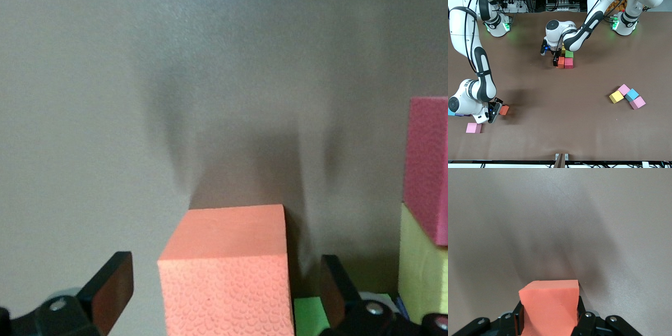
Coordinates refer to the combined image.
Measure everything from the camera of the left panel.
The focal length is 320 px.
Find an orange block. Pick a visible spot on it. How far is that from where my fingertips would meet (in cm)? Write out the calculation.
Where the fingertips would meet: at (227, 270), depth: about 16.4 cm
Orange block: at (228, 274), depth: about 13.9 cm
Ahead = object depth - fingertip depth = 13.9 - 16.4 = -2.5 cm
Right of the fingertips: about 0.2 cm
Down from the fingertips: about -0.8 cm
Total distance = sqrt(ahead^2 + right^2 + down^2) = sqrt((-2.5)^2 + 0.2^2 + (-0.8)^2) = 2.6 cm
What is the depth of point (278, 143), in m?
0.185
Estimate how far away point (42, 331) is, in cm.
9.2
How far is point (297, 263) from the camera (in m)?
0.199
